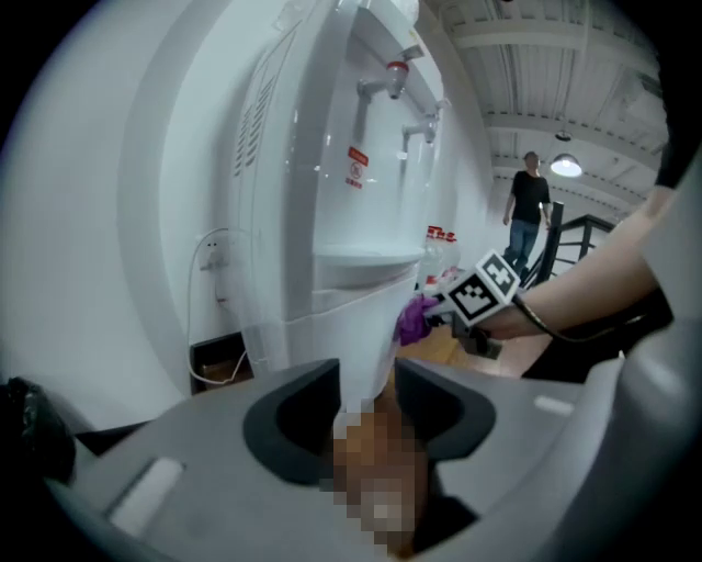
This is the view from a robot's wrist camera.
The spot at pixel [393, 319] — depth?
roughly 30.7 cm
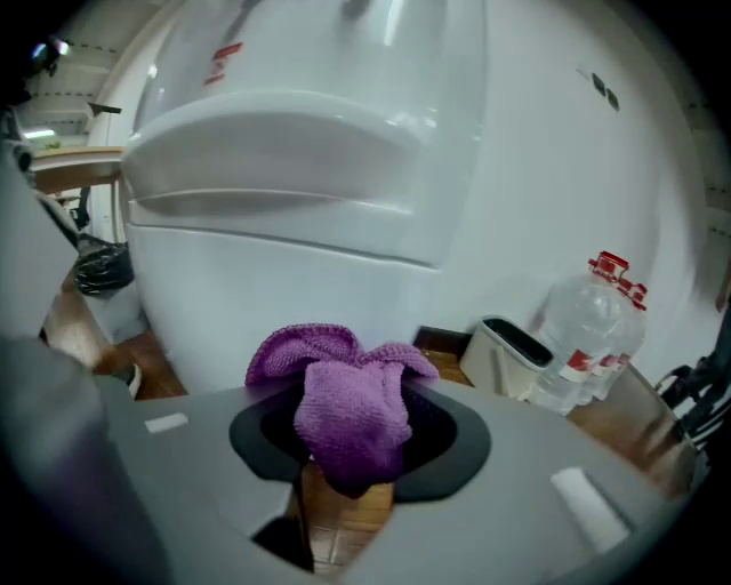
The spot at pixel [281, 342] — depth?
roughly 9.0 cm
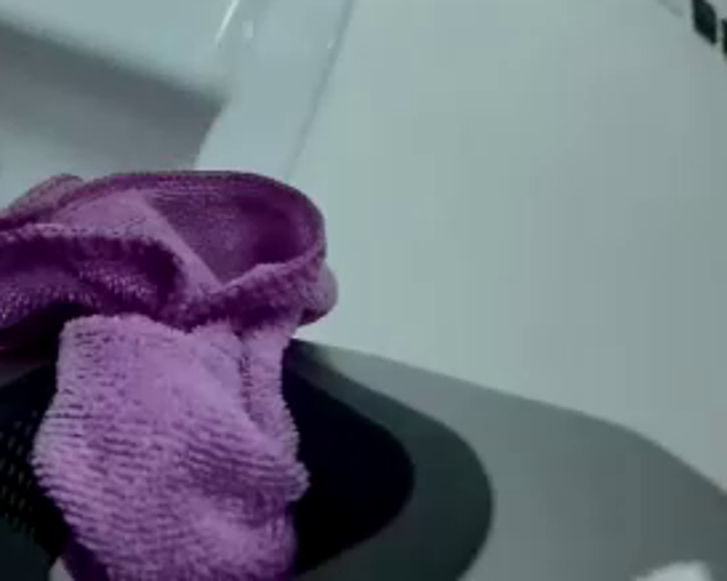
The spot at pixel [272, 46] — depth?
roughly 10.2 cm
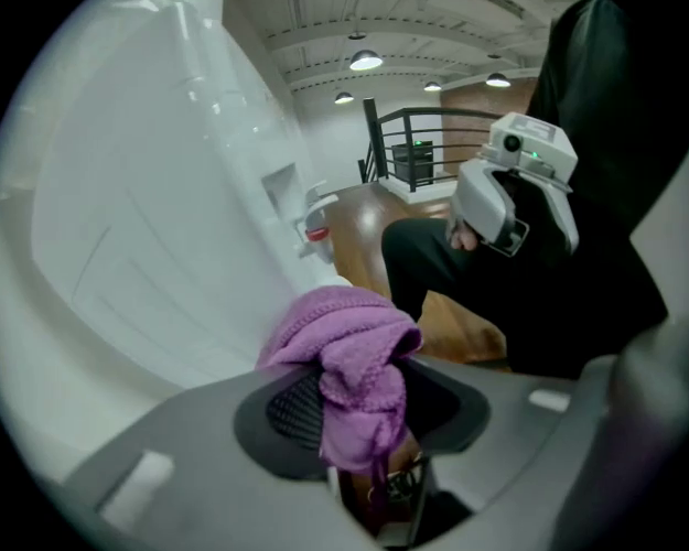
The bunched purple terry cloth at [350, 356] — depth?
roughly 8.6 cm
